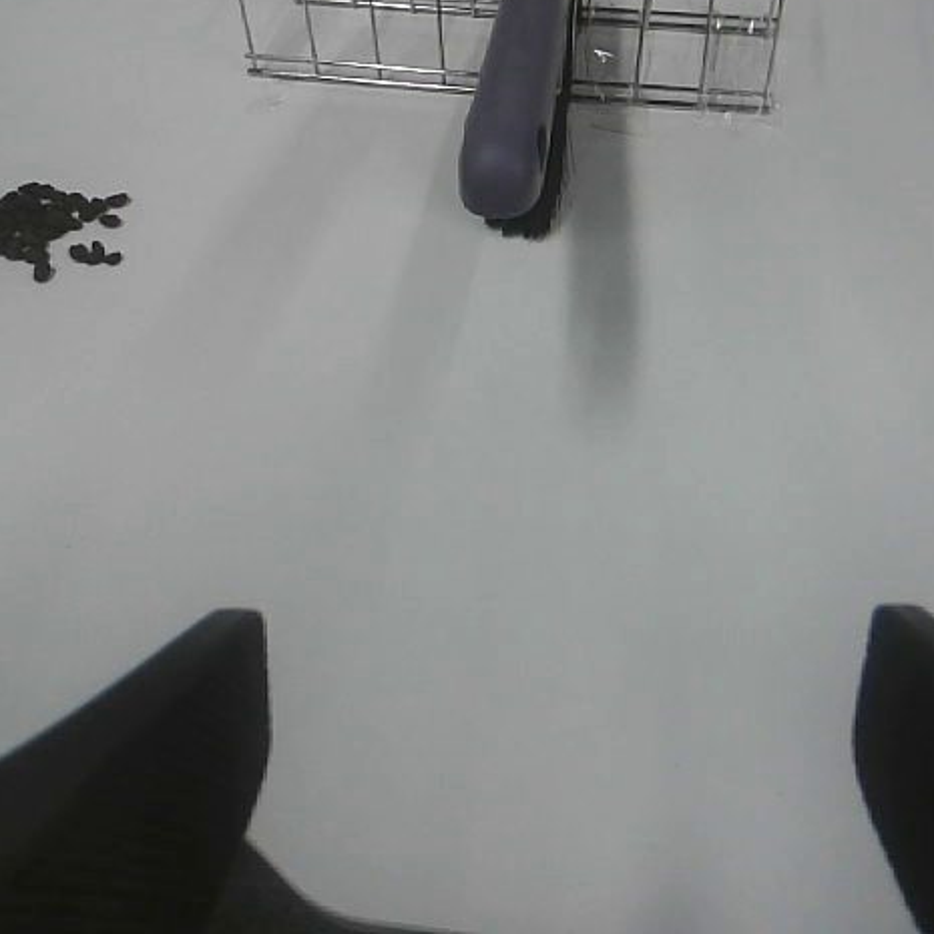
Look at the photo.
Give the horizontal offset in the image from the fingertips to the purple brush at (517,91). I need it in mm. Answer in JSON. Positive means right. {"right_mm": -10}
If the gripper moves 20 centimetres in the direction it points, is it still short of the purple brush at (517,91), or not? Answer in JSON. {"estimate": true}
